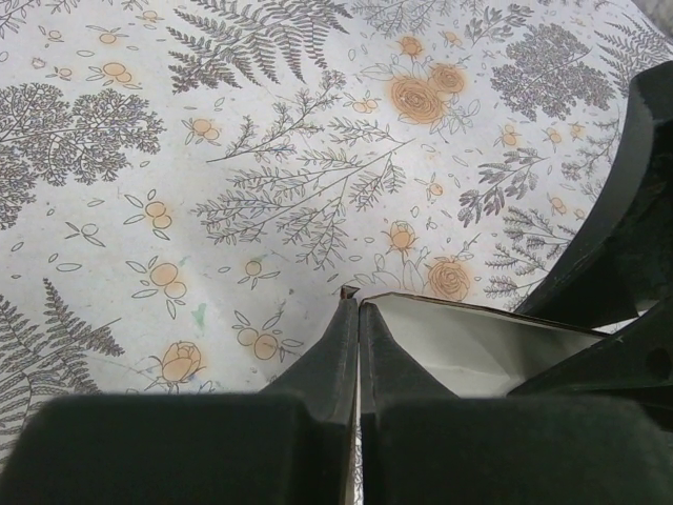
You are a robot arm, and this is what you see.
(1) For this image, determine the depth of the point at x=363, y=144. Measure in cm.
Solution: 29.7 centimetres.
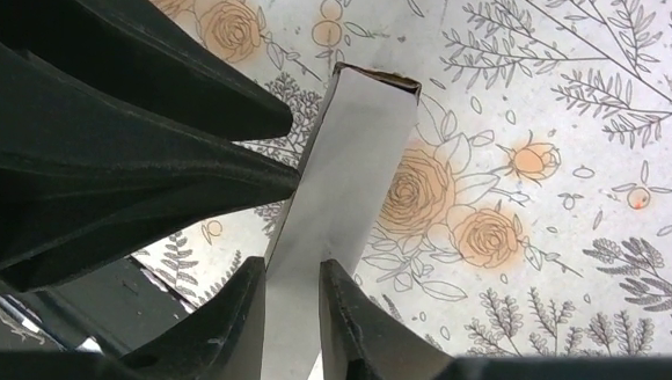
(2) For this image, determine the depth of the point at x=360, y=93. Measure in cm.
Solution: 14.3 centimetres.
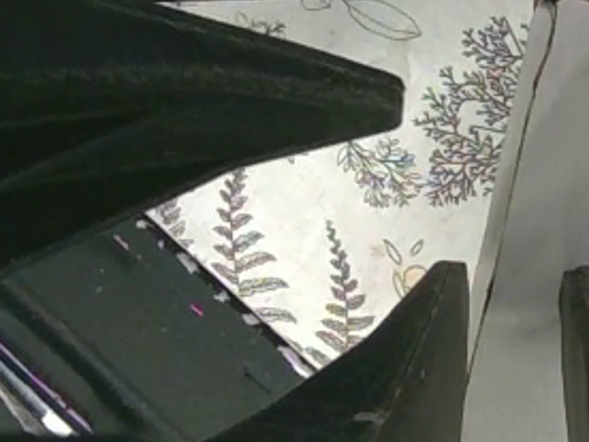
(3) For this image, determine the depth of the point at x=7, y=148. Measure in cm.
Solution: 13.4 centimetres.
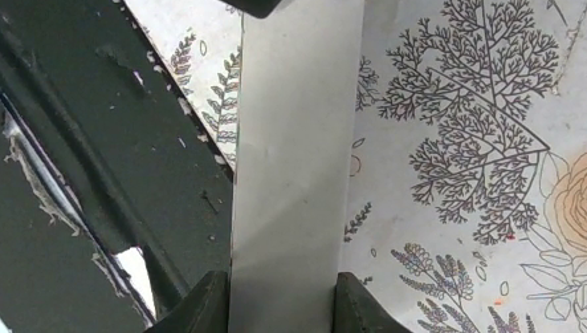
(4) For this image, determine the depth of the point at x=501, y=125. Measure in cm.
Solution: 20.1 centimetres.
